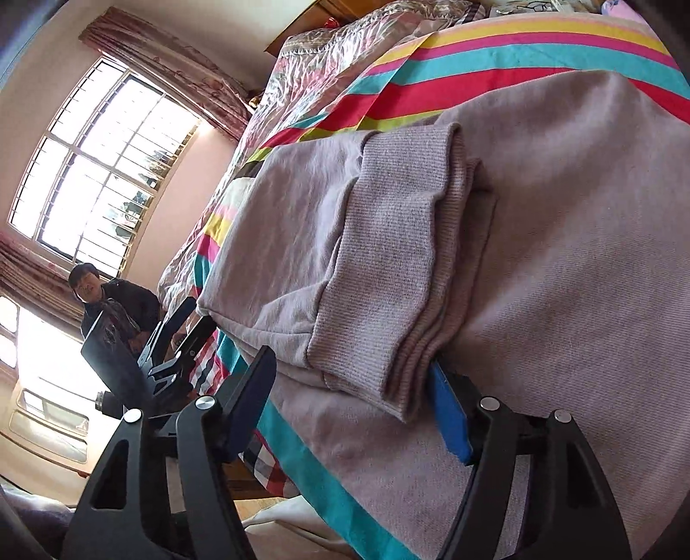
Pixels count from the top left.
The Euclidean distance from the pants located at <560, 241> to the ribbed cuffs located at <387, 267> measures 0.09 metres.
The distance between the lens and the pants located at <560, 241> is 0.09 metres.
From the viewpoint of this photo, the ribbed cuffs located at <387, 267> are 0.12 metres away.
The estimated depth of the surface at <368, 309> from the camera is 0.13 metres.
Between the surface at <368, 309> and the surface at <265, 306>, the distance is 0.10 metres.
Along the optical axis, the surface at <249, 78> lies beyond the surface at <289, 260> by 1.59 metres.
